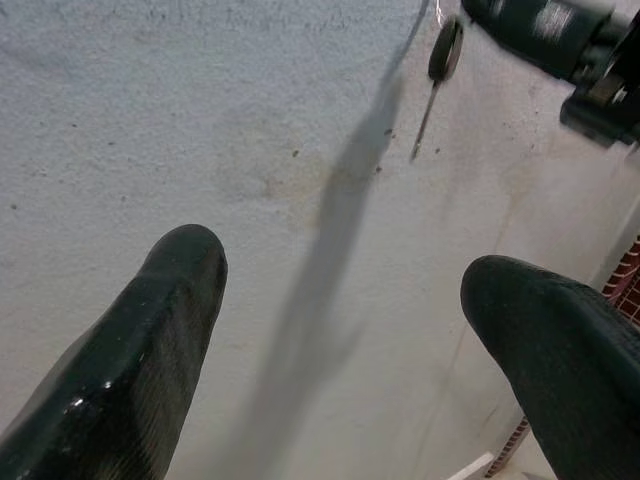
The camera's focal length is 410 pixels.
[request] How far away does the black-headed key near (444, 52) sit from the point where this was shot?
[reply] Around 0.240 m.
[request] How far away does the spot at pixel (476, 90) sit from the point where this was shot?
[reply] Around 0.287 m.
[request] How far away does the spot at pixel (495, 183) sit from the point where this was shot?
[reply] Around 0.358 m.
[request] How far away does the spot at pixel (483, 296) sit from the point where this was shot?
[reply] Around 0.096 m.
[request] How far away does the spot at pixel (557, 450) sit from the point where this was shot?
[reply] Around 0.070 m.
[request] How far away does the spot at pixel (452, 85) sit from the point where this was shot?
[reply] Around 0.274 m.
